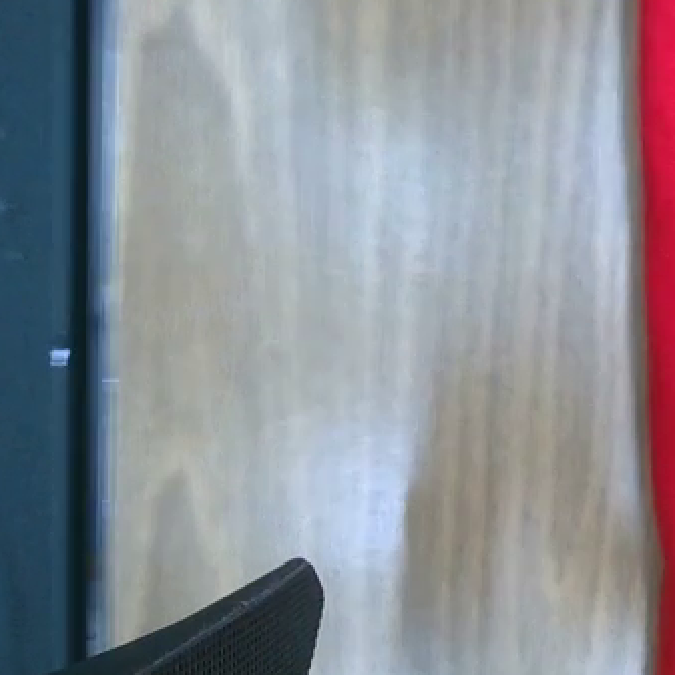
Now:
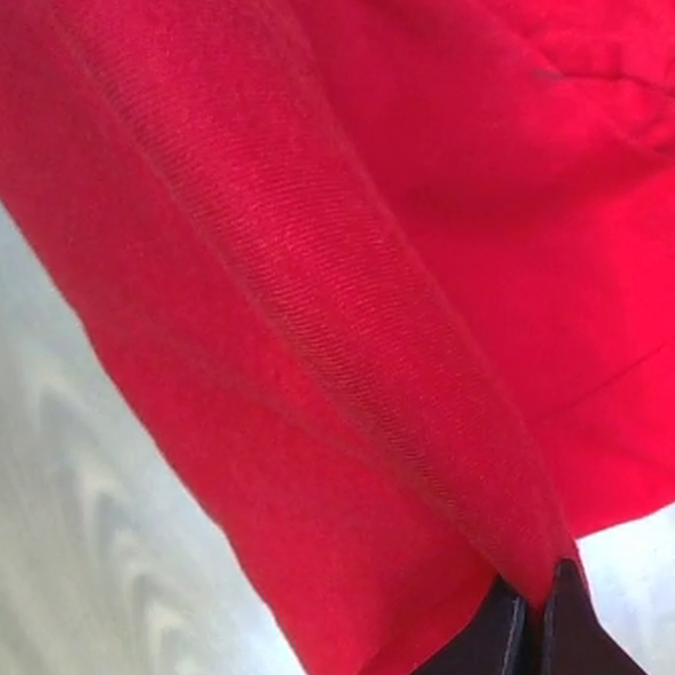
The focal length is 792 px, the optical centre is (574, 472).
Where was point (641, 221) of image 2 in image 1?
out of view
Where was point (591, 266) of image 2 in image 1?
out of view
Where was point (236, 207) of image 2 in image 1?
moved
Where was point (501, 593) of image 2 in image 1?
on the gripper
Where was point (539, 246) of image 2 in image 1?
out of view
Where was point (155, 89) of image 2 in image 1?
moved
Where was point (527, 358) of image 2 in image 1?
out of view
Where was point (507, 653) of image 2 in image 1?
on the gripper
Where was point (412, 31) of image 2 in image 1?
out of view
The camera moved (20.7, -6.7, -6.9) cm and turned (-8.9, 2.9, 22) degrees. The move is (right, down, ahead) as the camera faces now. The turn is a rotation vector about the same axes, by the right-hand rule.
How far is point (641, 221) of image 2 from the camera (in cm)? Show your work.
Match in image 1: out of view, so can't triangulate
Depth by eye: about 24.6 cm
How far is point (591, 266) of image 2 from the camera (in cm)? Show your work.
Match in image 1: out of view, so can't triangulate
Depth by eye: about 24.7 cm
